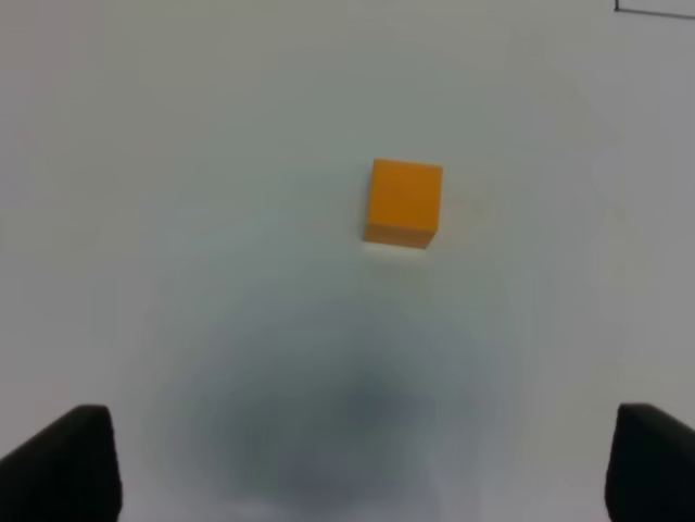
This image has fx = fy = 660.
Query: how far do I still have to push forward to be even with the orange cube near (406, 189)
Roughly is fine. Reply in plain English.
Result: Moving straight along its axis, the tool tip reaches the level of the orange cube near (406, 189) after 0.25 m.
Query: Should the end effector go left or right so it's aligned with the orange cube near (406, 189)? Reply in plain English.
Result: Compared with the jaws, the orange cube near (406, 189) is off to the right.
